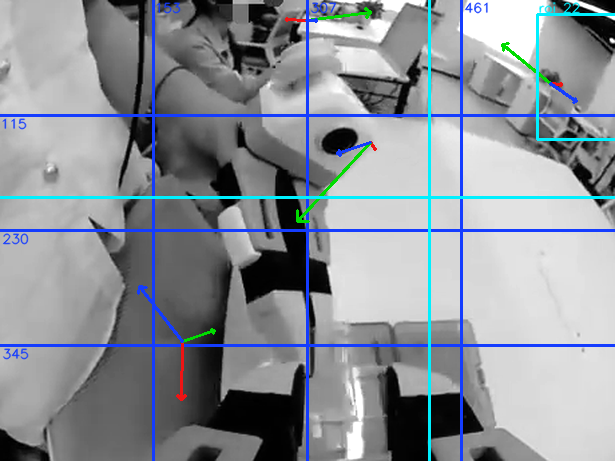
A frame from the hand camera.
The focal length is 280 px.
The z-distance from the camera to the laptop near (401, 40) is 72.3 cm.
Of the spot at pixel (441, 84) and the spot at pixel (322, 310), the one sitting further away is the spot at pixel (441, 84).
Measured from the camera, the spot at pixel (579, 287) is 38.3 cm away.
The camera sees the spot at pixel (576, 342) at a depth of 30.1 cm.
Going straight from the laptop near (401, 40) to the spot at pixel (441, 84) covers 366.2 cm.
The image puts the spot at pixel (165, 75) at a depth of 20.9 cm.
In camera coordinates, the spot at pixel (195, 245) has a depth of 33.1 cm.
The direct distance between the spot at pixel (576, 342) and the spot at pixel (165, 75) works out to 70.5 cm.
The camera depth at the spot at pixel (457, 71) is 380.5 cm.
